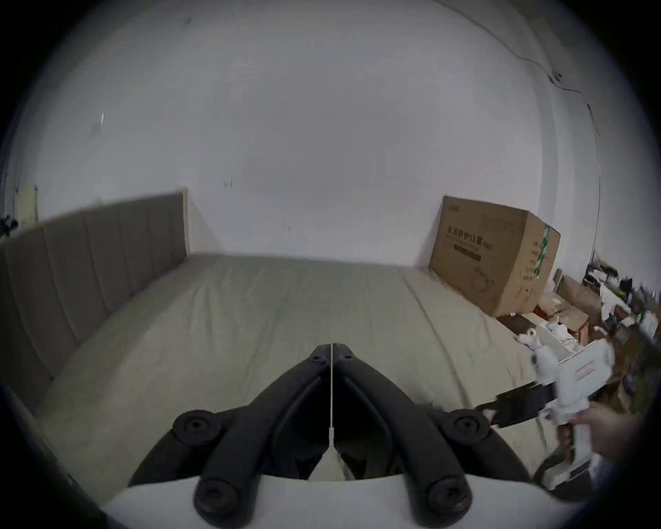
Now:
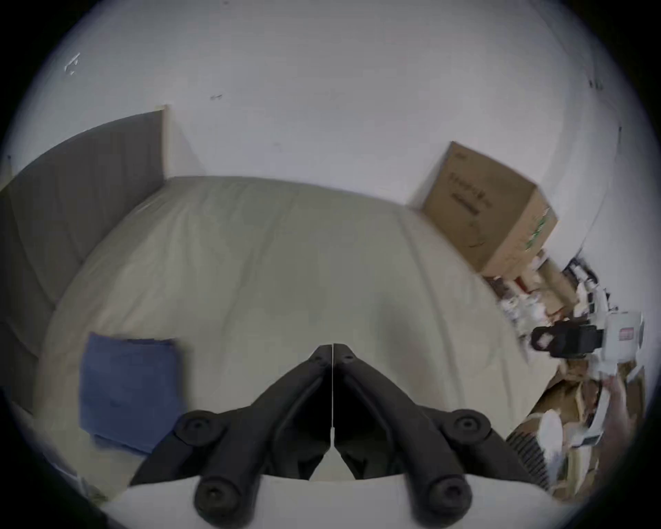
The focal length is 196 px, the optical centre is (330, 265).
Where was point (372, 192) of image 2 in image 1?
[378, 259]
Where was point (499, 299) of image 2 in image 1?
[517, 335]
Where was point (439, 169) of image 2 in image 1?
[438, 224]
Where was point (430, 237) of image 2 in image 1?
[438, 292]
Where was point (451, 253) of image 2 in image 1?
[462, 303]
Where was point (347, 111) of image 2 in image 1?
[345, 187]
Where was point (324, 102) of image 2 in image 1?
[324, 181]
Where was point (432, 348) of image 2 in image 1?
[444, 397]
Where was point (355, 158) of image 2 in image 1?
[358, 230]
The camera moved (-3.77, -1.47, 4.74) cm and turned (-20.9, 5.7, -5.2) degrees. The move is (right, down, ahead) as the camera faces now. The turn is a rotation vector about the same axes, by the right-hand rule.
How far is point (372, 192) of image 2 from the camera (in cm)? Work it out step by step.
Match in image 1: (378, 259)
Lens distortion: small
Without the rotation = (378, 259) rotated by (20.9, -5.7, 5.2) degrees = (364, 188)
Parallax in x = 364 - 372 = -8 px, too small to triangulate
Estimated depth ~ 104.7 cm
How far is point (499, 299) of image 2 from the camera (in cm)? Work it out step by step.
Match in image 1: (517, 335)
Lens distortion: too large to triangulate
Estimated depth ~ 64.3 cm
